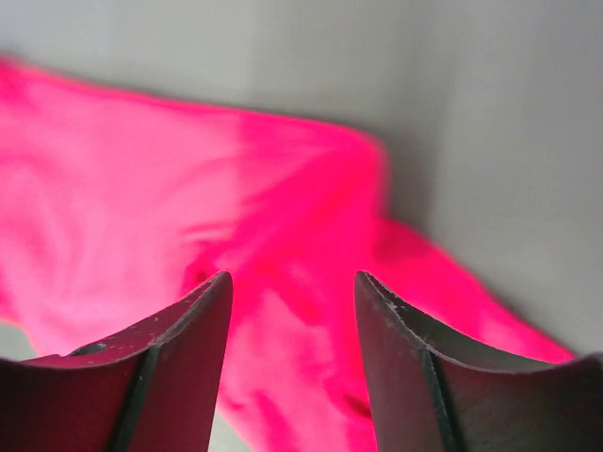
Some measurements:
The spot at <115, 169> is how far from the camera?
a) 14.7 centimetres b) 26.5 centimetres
b
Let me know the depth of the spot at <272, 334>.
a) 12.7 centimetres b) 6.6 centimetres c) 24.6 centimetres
c
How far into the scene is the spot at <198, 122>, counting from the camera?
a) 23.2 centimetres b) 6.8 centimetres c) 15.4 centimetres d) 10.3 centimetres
a
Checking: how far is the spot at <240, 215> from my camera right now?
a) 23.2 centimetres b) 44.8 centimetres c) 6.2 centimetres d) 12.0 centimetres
a
